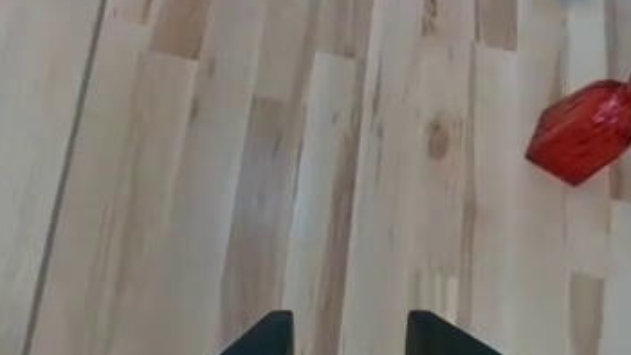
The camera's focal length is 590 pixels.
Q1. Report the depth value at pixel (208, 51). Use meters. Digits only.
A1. 0.463

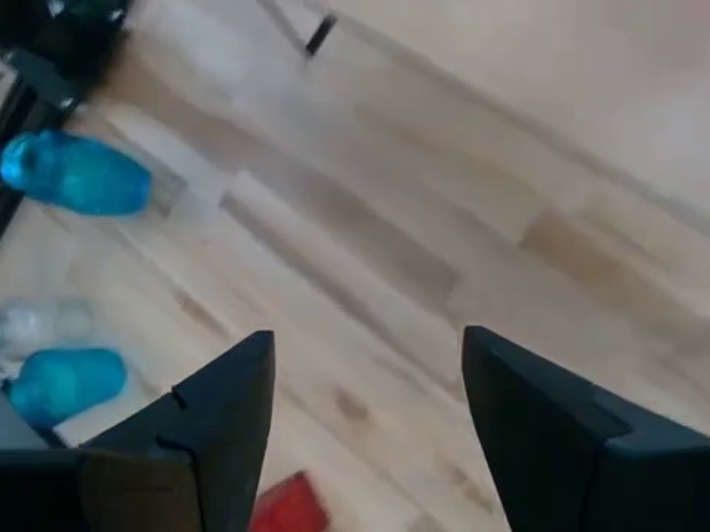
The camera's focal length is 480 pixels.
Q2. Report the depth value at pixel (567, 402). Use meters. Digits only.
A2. 0.072

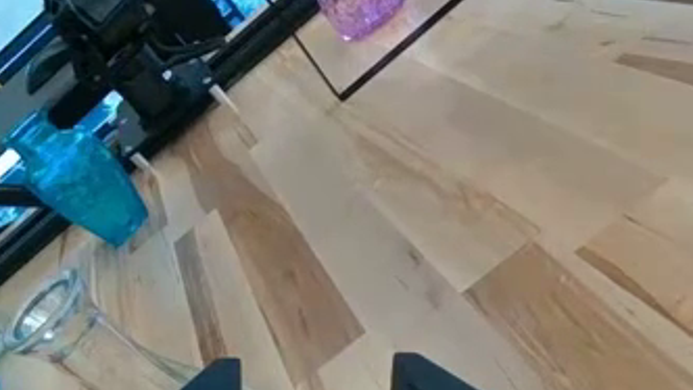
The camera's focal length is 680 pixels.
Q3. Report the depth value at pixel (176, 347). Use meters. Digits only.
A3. 0.404

